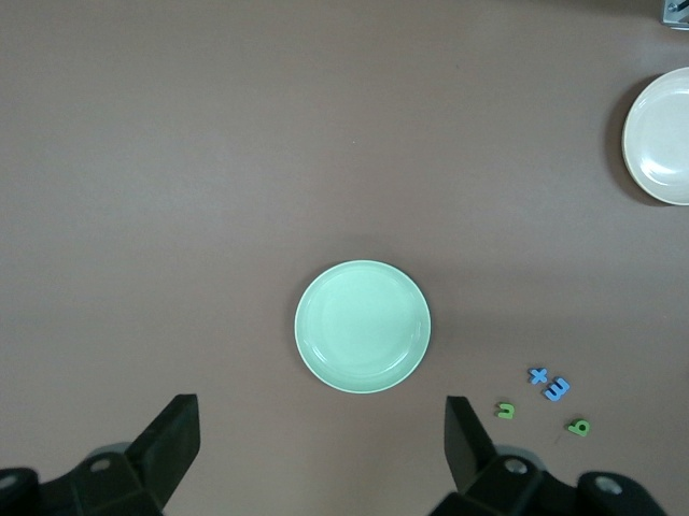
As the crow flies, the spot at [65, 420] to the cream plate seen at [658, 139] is 0.993 meters.
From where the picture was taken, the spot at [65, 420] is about 0.635 meters away.
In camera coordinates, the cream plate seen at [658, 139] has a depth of 0.616 meters.
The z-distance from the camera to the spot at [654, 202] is 0.641 meters.
